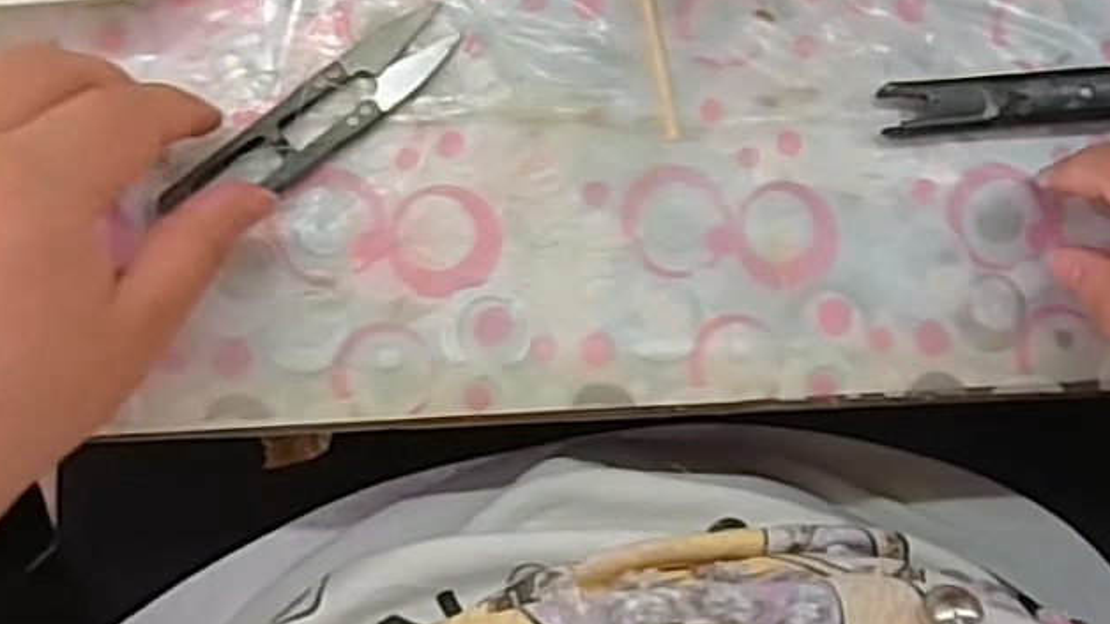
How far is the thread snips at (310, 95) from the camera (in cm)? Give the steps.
Edges: (154, 202), (439, 61)
True size: about 9.6 cm
Size in the image = sqrt((439 - 154)^2 + (202 - 61)^2) = 318 px
Focal length: about 1020 px
Distance from the camera = focal length * true size / size in the image = 1020 * 9.6 / 318 = 30.8 cm
